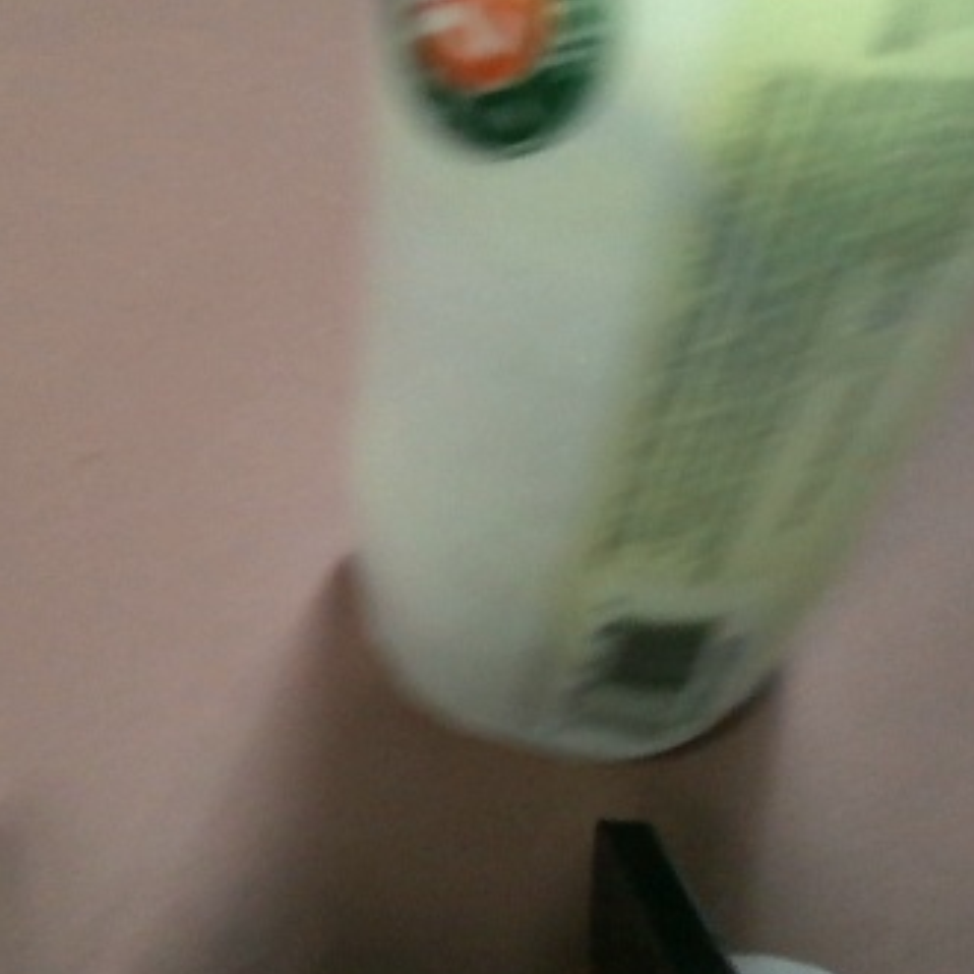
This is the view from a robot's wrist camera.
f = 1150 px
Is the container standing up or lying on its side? Standing upright
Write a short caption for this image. A blurry close-up of a pale container with a printed label on a pinkish-brown surface.
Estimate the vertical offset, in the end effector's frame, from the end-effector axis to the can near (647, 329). 7.9 centimeters up
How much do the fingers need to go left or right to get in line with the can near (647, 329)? 4.0 centimeters to the right
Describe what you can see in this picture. A pale, rounded container with a green and orange logo and a yellow-green panel of small print stands on a plain pinkish-brown surface. Its shadow falls toward the bottom of the picture, where a dark, narrow piece that looks like part of the gripper pokes into view. The image is blurry, so the printed text can't be read.
